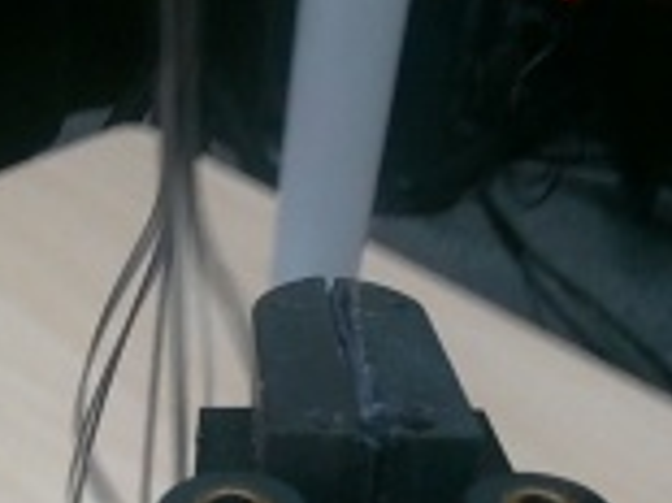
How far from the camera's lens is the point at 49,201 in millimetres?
634

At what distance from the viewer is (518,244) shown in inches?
70.55

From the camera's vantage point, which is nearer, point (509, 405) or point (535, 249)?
point (509, 405)

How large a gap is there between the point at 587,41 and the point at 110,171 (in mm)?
1630

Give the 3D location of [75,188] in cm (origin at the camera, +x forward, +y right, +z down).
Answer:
(65.2, -18.4, -4.4)

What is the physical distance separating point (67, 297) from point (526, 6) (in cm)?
167.6

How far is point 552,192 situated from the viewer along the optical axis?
1.978m

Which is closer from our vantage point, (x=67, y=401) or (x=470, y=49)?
(x=67, y=401)

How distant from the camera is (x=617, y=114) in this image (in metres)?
1.807

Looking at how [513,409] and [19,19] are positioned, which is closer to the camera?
[513,409]

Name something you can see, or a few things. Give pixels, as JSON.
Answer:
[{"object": "whisk wires", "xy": [145, 327]}]

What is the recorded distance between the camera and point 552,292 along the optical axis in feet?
5.544

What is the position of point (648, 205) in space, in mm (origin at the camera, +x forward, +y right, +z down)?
(1678, 529, -75)

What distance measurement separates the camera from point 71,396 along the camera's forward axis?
47.5 cm

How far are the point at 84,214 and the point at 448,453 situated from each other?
1.879ft

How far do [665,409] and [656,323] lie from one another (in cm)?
119.4

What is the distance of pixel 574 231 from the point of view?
187.0 cm

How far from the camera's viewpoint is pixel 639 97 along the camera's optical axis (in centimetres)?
169.9
